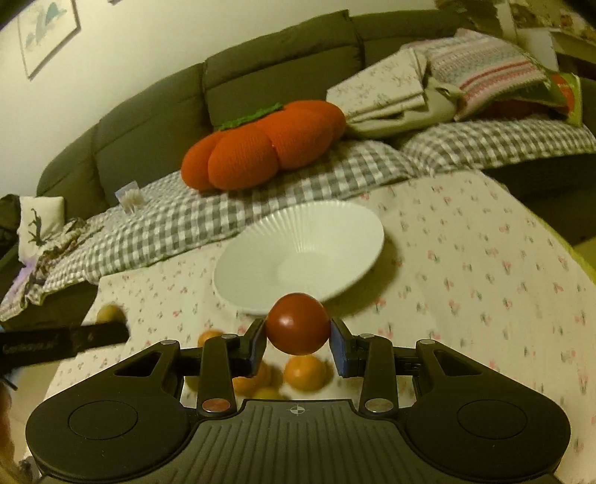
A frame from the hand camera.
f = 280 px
width of the red tomato located at (297,325) in scene ... 1.2 inches.
farthest of the grey checked blanket located at (178,220) and the red tomato located at (297,325) ... The grey checked blanket.
estimated depth of the white ribbed plate located at (315,249) ... 14.6 inches.
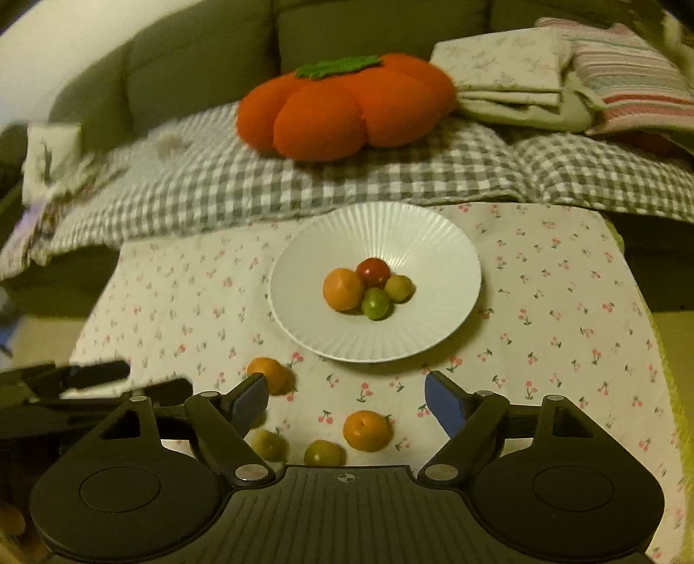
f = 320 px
width of the white ribbed plate located at (420,245) in scene ... 8.3 inches.
estimated depth of the yellow-green fruit located at (398,286) ... 12.5 inches.
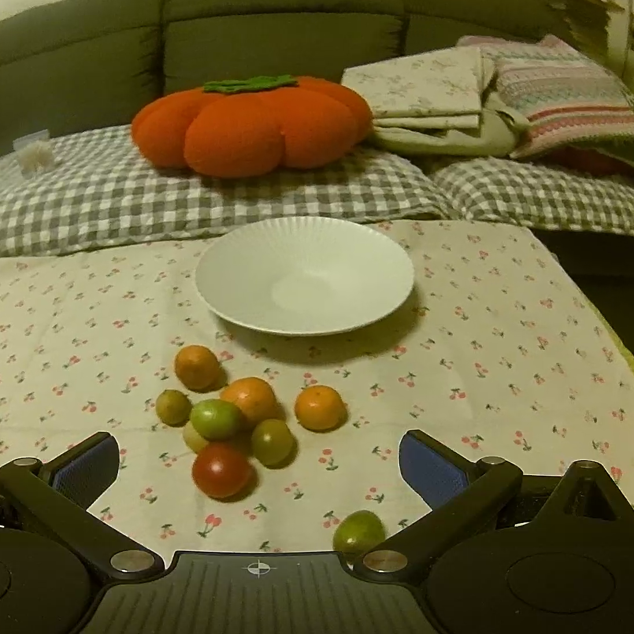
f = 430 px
width of the green fruit located at (216,421) in scene ... 1.4 inches.
estimated depth of the red tomato located at (222,470) ... 10.3 inches.
